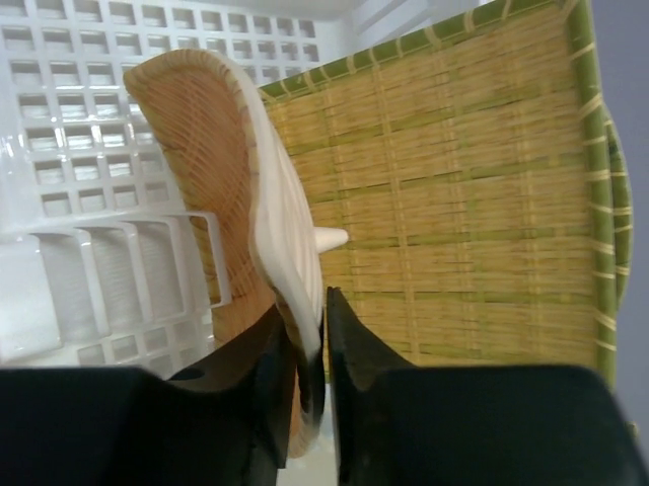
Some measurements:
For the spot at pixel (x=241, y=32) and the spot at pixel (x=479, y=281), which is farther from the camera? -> The spot at pixel (x=241, y=32) is further.
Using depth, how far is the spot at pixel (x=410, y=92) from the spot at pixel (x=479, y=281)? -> I get 0.110 m.
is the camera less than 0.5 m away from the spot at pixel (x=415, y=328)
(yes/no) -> yes
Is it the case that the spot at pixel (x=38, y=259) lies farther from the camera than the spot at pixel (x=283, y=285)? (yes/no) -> yes
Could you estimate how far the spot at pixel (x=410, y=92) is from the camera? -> Depth: 0.218 m.
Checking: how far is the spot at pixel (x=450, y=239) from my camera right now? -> The spot at pixel (x=450, y=239) sits about 0.224 m away.
